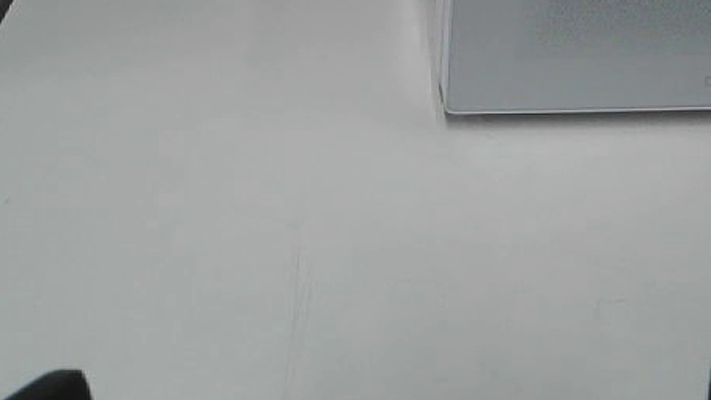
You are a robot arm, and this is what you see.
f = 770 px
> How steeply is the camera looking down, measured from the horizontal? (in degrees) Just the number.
47
